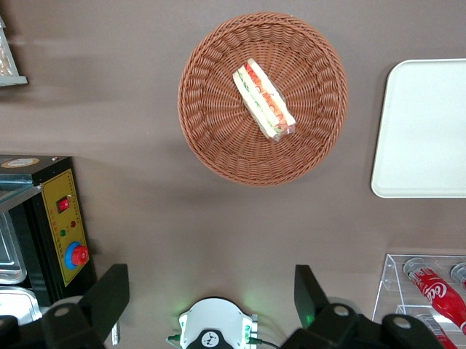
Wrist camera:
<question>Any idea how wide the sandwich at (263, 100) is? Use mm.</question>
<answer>Roughly 53 millimetres</answer>
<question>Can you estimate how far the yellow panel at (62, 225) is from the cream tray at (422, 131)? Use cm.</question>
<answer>Roughly 73 centimetres</answer>
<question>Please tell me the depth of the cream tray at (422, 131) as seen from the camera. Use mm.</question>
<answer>Roughly 541 millimetres</answer>
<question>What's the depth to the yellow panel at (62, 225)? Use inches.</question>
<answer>Roughly 22 inches</answer>
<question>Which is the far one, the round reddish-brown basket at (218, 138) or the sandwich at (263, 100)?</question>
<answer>The round reddish-brown basket</answer>
